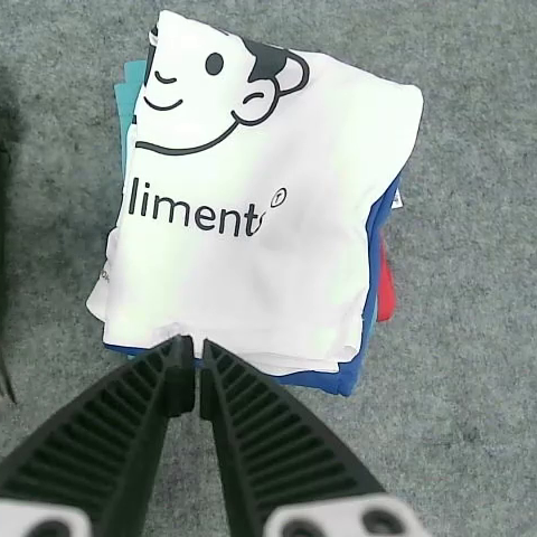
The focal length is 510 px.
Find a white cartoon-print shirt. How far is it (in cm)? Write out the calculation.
Position in the image: (251, 203)
Edges: (123, 177), (382, 228)
Size in pixels = √((382 − 123)² + (228 − 177)²) = 264 px
Actual size ≈ 13.7 cm
Depth = focal length × actual size ÷ size in pixels = 510 × 13.7 ÷ 264 = 26.5 cm
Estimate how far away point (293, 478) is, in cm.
8.5
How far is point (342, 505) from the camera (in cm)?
7.4
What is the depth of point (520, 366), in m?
0.354
